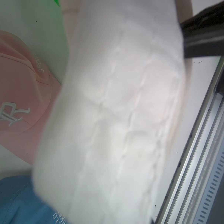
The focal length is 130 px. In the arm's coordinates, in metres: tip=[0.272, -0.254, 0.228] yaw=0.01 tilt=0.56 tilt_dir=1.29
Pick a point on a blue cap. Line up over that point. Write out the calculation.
Blue cap: pixel (7, 203)
Where the gripper would land: (110, 138)
Offset right in the image: about -0.166 m
Offset up in the image: about -0.080 m
Image right, in the arm's axes = (cos(yaw), sin(yaw)) = (cos(0.01), sin(0.01)) = (1.000, 0.010)
Image up, in the arm's axes = (-sin(yaw), cos(yaw)) = (-0.010, 1.000)
Move = offset right * image right + offset up * image up = -0.166 * (1.000, 0.010) + (-0.080) * (-0.010, 1.000) = (-0.165, -0.082) m
Goal = tip + move = (0.272, -0.254) + (-0.165, -0.082) = (0.107, -0.336) m
Length of the move = sqrt((-0.165)^2 + (-0.082)^2) = 0.184 m
Lined up already (within 0.02 m)? 0.184 >= 0.02, so no
